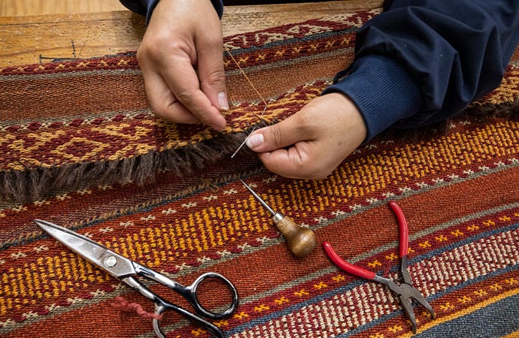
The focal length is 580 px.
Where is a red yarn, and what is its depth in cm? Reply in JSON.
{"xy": [132, 309], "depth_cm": 55.3}
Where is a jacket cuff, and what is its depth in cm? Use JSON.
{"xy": [380, 92], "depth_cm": 57.2}
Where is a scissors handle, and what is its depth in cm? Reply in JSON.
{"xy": [193, 291], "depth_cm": 55.8}
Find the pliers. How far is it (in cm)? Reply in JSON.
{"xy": [396, 288], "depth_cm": 59.0}
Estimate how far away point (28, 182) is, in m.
0.572
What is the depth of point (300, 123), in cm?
55.8
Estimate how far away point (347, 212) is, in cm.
61.6
